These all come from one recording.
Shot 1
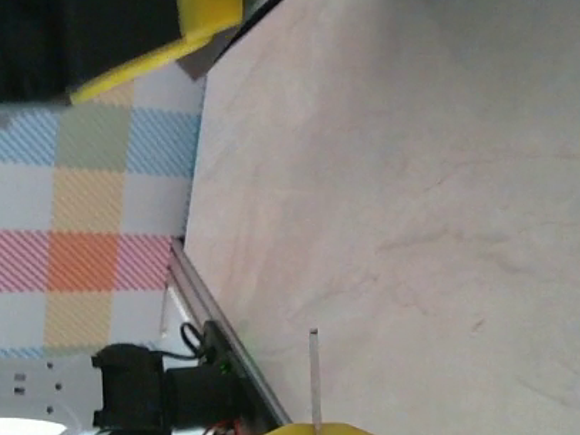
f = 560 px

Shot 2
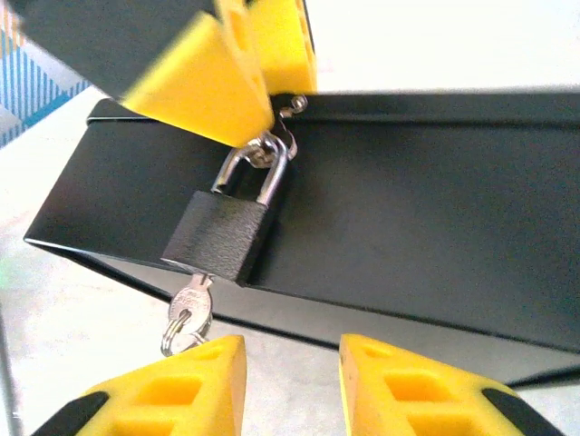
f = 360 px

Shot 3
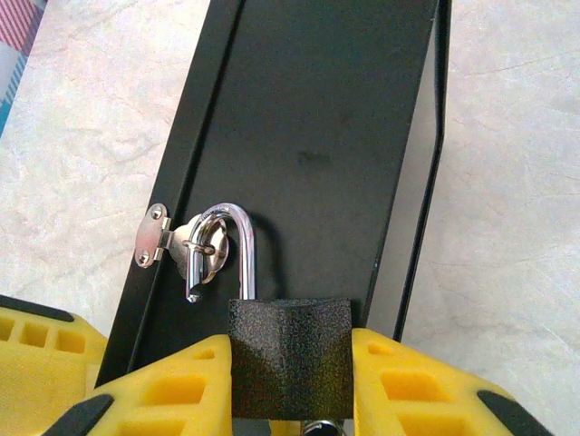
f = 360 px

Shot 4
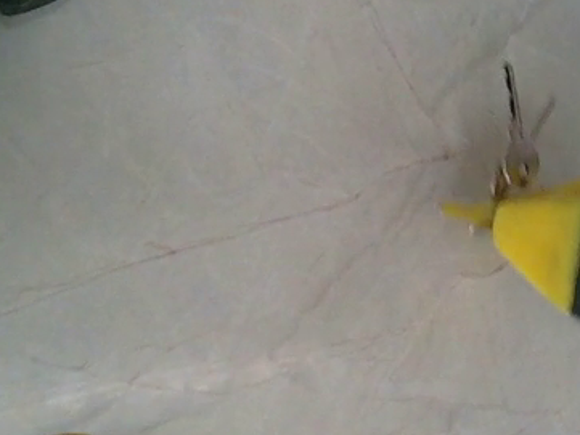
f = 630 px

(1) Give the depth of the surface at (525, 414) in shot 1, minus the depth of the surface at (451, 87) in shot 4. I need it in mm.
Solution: 31 mm
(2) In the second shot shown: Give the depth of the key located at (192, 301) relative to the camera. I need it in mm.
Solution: Approximately 115 mm
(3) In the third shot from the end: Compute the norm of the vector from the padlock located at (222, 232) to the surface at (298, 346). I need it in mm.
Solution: Approximately 188 mm
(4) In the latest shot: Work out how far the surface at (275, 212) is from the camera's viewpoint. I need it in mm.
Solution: Approximately 190 mm
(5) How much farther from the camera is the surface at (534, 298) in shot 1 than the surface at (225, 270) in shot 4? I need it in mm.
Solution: 48 mm
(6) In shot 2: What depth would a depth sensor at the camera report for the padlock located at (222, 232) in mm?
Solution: Approximately 118 mm
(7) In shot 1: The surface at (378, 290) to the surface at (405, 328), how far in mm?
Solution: Approximately 34 mm
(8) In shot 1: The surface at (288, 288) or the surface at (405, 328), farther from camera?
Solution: The surface at (288, 288)
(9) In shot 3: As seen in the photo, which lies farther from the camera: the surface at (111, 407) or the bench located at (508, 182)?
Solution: The bench located at (508, 182)
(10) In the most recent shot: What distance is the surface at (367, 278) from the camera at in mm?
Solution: Approximately 210 mm
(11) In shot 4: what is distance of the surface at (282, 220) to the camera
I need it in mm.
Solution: Approximately 192 mm
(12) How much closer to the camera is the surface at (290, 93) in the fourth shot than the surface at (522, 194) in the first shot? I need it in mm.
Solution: 63 mm
